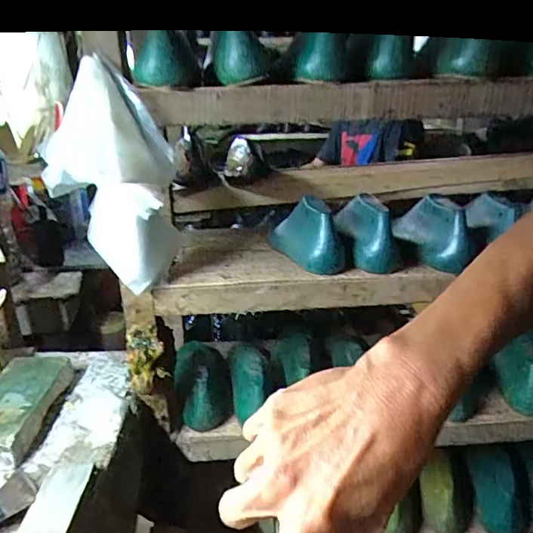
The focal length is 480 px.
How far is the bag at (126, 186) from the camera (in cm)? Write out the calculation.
Edges: (87, 55), (138, 293)
Actual size ≈ 30.3 cm
Size in the image = sqrt((138 - 87)^2 + (293 - 55)^2) = 243 px
Depth = focal length * actual size / size in the image = 480 * 30.3 / 243 = 59.9 cm
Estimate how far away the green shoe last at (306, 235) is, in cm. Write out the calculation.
Edges: (288, 215), (344, 268)
Actual size ≈ 11.9 cm
Size in the image = sqrt((344 - 288)^2 + (268 - 215)^2) = 77 px
Depth = focal length * actual size / size in the image = 480 * 11.9 / 77 = 74.2 cm
